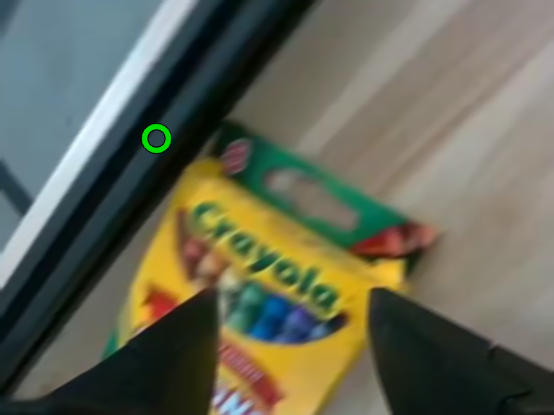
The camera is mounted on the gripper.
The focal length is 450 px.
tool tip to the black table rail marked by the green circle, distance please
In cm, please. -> 6.2 centimetres.
